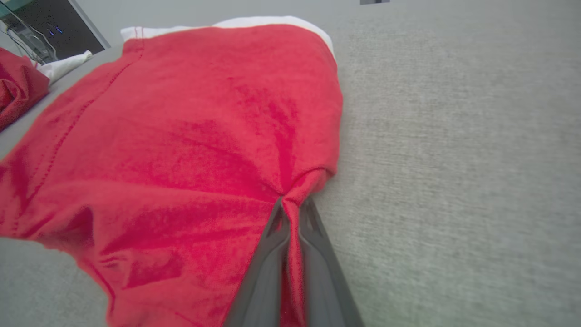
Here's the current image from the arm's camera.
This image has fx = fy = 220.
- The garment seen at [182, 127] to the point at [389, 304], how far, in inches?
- Approximately 5.4 in.
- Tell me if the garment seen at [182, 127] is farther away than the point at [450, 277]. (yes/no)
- yes
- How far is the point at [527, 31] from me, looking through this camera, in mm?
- Looks like 150 mm.
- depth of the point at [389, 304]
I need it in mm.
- The depth is 78 mm.
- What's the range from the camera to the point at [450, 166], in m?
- Somewhere near 0.100 m.
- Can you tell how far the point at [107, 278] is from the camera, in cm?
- Maybe 10.3 cm.
